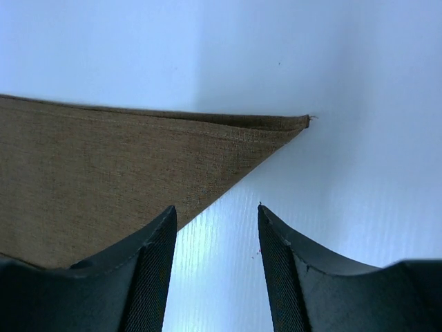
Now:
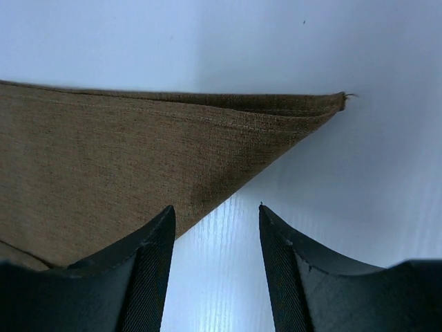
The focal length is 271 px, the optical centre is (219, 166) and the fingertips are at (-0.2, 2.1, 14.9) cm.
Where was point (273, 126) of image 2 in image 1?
[257, 137]
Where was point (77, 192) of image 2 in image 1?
[78, 197]
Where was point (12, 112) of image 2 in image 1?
[20, 124]
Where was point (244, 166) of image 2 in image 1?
[235, 169]
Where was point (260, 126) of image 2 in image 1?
[248, 138]
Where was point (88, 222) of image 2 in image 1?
[88, 225]
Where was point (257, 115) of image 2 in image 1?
[245, 130]
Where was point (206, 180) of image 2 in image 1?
[203, 182]
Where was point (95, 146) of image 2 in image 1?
[101, 156]
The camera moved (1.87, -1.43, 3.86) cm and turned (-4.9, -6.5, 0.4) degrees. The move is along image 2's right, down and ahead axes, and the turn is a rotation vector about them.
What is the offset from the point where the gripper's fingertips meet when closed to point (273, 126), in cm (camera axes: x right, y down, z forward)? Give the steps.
In image 1: (257, 137)
Lens distortion: small, but the point shifts too little to triangulate reliably
Estimated depth ≈ 14.8 cm
Right of the camera = (x - centre x) · depth / focal length = (273 - 219) · 14.8 / 271 = 2.9 cm
Down from the camera = (y - centre y) · depth / focal length = (126 - 166) · 14.8 / 271 = -2.2 cm
Offset = (right, down, depth) - fingertips = (2.9, -2.2, 14.8) - (-0.2, 2.1, 14.9) = (3.1, -4.3, -0.1) cm
Would closing now pinch that exact spot? no
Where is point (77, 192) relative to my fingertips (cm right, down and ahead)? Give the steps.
In image 1: (78, 197)
Lens distortion: small
Without the rotation = (78, 197) rotated by (4.9, 6.5, -0.4) degrees = (116, 174)
Disparity in x = 116 - 77 = 39 px
Pixels from centre = 116 - 219 = -103 px
Depth = (focal length · move right - pixels from centre · move ahead) / disparity = (271 · 1.87 - (-103) · 3.86) / 39 = (506.77 - (-397.58)) / 39 = 904.35 / 39 = 23.2 cm
Right of the camera = (x - centre x) · depth / focal length = (77 - 219) · 23.2 / 271 = -12.2 cm
Down from the camera = (y - centre y) · depth / focal length = (192 - 166) · 23.2 / 271 = 2.2 cm
Offset = (right, down, depth) - fingertips = (-12.2, 2.2, 23.2) - (-0.2, 2.1, 14.9) = (-12.0, 0.1, 8.3) cm
Would closing now pinch that exact spot? no
